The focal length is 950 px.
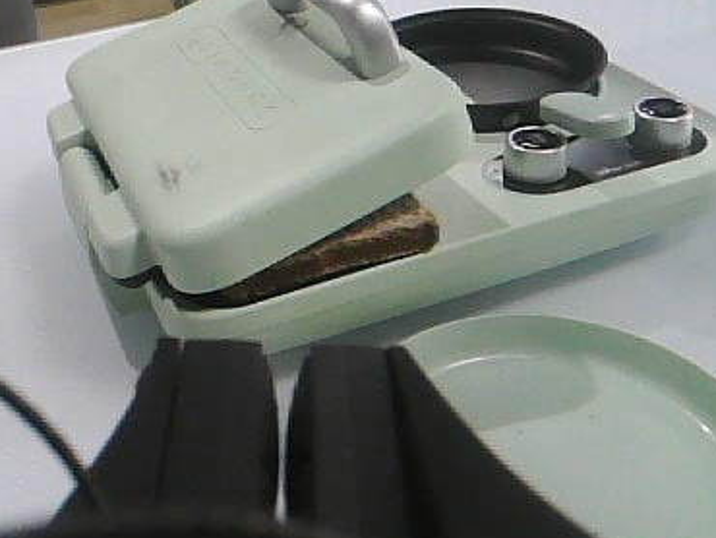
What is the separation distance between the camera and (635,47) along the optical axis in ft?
2.677

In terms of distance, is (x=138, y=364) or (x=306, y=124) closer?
(x=306, y=124)

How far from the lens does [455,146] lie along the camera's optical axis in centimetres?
44.5

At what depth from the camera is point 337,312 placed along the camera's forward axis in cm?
46.2

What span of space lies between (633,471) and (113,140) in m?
0.298

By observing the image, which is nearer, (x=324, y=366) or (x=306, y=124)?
(x=324, y=366)

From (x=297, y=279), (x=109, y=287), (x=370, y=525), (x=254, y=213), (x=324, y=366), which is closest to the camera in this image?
(x=370, y=525)

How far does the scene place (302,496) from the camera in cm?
9.4

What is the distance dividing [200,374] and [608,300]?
0.454 metres

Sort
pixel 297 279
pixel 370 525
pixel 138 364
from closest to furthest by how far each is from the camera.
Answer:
pixel 370 525 → pixel 297 279 → pixel 138 364

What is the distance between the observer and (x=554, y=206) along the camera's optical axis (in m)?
0.500

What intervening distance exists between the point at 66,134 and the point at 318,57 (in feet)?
0.518

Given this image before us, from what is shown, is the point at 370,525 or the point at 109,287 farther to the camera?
the point at 109,287

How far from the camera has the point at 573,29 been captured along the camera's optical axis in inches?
25.51

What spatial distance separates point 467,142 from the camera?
0.452 meters

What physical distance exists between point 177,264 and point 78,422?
4.12 inches

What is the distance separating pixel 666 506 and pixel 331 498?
351 millimetres

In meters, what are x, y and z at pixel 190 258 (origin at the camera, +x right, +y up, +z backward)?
(-0.074, 0.005, -0.415)

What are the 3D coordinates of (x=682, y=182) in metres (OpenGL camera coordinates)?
(0.173, 0.047, -0.522)

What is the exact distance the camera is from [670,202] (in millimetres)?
526

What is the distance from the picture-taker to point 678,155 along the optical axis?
53.8cm

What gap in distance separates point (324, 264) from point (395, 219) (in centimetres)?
4.1

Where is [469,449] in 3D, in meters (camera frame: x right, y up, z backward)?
(0.010, -0.017, -0.090)
